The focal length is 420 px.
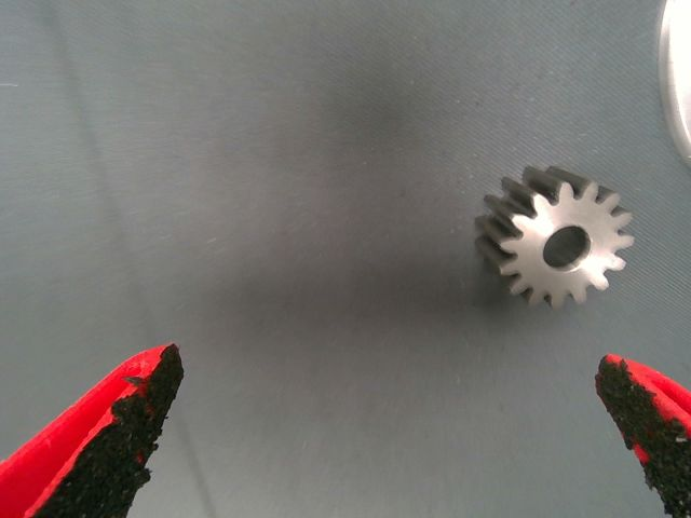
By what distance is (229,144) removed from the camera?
13.9 centimetres

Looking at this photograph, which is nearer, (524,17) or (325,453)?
(524,17)

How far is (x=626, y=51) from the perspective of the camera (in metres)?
0.14

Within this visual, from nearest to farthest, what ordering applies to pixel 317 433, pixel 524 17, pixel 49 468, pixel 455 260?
pixel 49 468 → pixel 524 17 → pixel 455 260 → pixel 317 433

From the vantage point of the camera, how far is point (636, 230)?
0.16m

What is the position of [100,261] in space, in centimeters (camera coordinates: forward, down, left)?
(15.3, -0.1, 9.2)

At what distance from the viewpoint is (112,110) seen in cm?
13.3

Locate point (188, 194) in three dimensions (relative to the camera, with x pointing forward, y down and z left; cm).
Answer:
(14.5, -2.4, 5.7)

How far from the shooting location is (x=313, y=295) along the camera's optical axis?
6.40 inches

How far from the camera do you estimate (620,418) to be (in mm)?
90

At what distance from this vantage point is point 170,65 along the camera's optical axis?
0.13 metres

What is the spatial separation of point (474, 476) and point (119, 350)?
17.5 centimetres

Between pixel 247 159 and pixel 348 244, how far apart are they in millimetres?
46

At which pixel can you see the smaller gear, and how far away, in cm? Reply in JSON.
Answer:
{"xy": [555, 250], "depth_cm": 14.4}

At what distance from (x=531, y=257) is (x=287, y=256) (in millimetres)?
84

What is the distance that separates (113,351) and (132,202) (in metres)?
0.06

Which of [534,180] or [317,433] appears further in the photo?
[317,433]

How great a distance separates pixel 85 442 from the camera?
0.215ft
